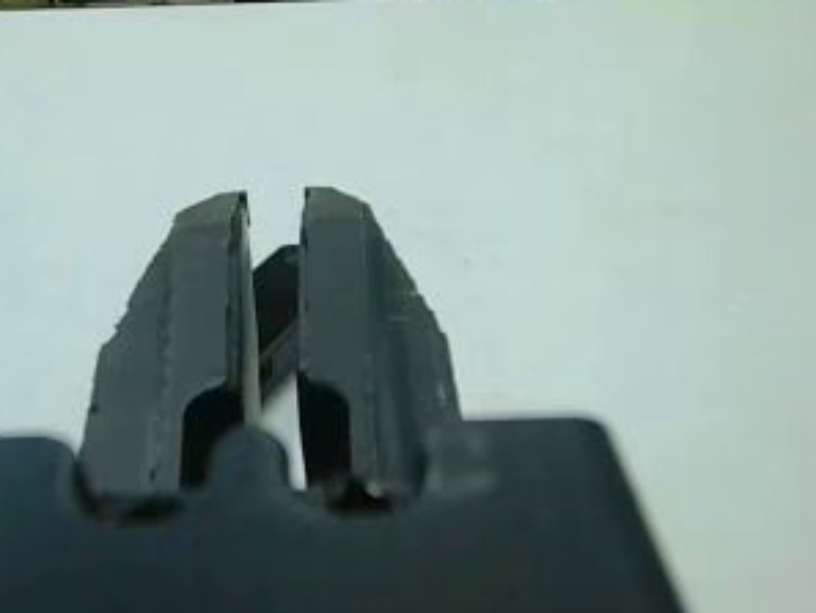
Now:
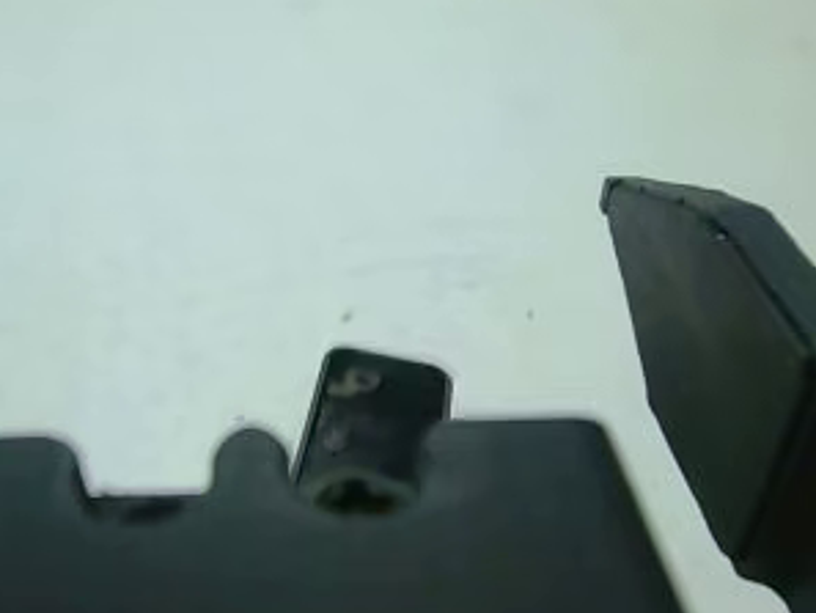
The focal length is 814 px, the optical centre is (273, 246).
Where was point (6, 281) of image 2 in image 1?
[121, 213]
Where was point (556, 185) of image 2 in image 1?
[549, 192]
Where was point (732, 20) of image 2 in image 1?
[809, 92]
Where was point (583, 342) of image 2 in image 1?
[502, 279]
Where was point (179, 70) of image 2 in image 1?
[293, 111]
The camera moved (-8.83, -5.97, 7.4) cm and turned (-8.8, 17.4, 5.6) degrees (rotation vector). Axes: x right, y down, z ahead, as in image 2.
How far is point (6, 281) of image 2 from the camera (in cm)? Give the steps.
In image 1: (121, 213)
Lens distortion: small
Corrected for the turn = (121, 213) rotated by (8.8, -17.4, -5.6) degrees = (-175, 104)
Disparity in x = -175 − 6 = -181 px
Pixels from centre = -175 − 273 = -448 px
Depth = (focal length × move right − pixels from centre × move ahead) ÷ disparity = (814 × (-8.83) − (-448) × 7.4) ÷ (-181) = (-7187.62 − (-3315.2)) ÷ (-181) = -3872.42 ÷ (-181) = 21.4 cm
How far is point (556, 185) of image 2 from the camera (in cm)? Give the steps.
In image 1: (549, 192)
Lens distortion: small
Corrected for the turn = (549, 192) rotated by (8.8, -17.4, -5.6) degrees = (283, 55)
Disparity in x = 283 − 556 = -273 px
Pixels from centre = 283 − 273 = 10 px
Depth = (focal length × move right − pixels from centre × move ahead) ÷ disparity = (814 × (-8.83) − 10 × 7.4) ÷ (-273) = (-7187.62 − 74) ÷ (-273) = -7261.62 ÷ (-273) = 26.6 cm
